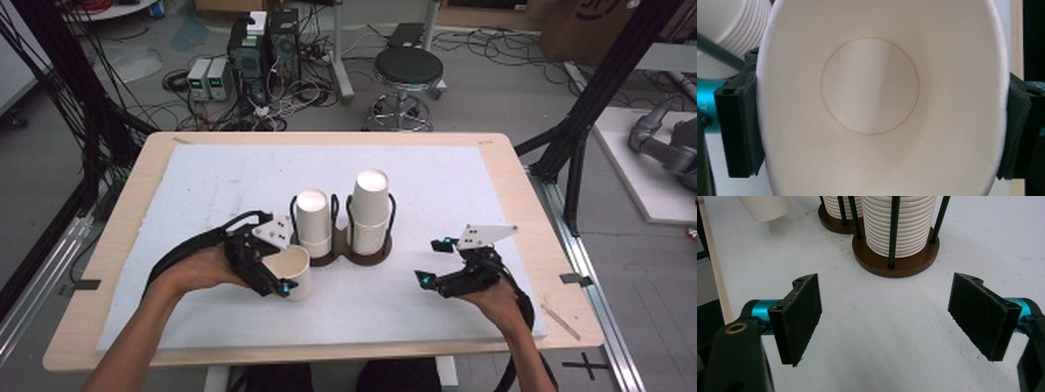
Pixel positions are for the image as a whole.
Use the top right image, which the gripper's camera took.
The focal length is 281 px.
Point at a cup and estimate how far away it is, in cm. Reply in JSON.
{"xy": [879, 93], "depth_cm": 14.6}
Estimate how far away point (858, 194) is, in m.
0.09
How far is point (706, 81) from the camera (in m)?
0.08
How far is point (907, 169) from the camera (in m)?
0.10
